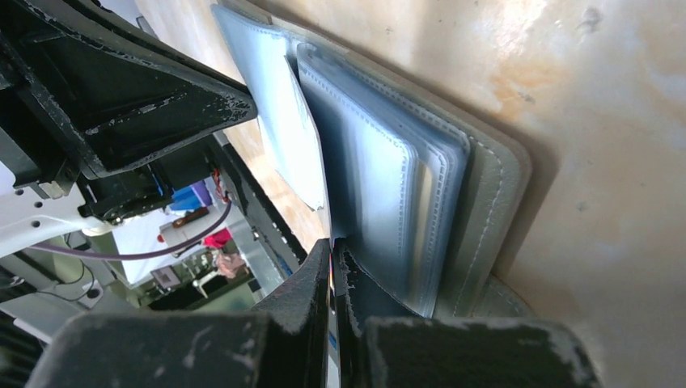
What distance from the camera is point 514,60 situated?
0.06 m

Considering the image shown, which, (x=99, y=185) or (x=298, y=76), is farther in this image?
(x=99, y=185)

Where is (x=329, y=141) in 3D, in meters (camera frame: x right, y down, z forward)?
(-0.005, -0.018, 0.118)

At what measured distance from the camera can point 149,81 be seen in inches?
6.30

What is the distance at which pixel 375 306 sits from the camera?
0.259 ft

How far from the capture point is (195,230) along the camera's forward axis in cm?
94.3

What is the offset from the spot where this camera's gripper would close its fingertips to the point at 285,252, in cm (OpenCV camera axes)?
(-5.3, 3.5, 19.9)

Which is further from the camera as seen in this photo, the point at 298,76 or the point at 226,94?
the point at 226,94

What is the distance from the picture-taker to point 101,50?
0.14 metres

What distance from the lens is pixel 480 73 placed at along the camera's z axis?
0.07 m

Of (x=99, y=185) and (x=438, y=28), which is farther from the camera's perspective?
(x=99, y=185)

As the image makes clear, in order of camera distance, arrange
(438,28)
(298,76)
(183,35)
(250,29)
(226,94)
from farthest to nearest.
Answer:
(183,35) → (226,94) → (250,29) → (298,76) → (438,28)

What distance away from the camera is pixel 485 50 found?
6.4 centimetres

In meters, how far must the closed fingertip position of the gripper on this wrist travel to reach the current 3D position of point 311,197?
0.04

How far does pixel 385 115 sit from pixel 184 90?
12.4 cm

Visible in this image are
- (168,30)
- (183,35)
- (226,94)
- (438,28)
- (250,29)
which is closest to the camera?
(438,28)

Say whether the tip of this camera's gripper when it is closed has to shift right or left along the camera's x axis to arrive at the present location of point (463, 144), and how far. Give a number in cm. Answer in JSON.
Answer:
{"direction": "right", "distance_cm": 2.9}

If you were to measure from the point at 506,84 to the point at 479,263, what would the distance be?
44 mm

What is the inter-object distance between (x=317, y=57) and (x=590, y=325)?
98 millimetres

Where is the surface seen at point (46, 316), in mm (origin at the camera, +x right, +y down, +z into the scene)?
(-553, 224, 644)

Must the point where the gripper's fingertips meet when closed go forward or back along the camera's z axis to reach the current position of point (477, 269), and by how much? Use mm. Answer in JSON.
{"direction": "back", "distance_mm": 60}

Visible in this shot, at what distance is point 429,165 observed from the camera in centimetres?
7.7

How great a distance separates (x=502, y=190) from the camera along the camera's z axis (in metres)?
0.07

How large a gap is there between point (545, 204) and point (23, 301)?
87.3 cm

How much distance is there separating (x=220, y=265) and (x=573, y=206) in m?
3.39

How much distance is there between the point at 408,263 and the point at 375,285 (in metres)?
0.02

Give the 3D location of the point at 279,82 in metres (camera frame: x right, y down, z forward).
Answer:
(-0.026, -0.046, 0.142)
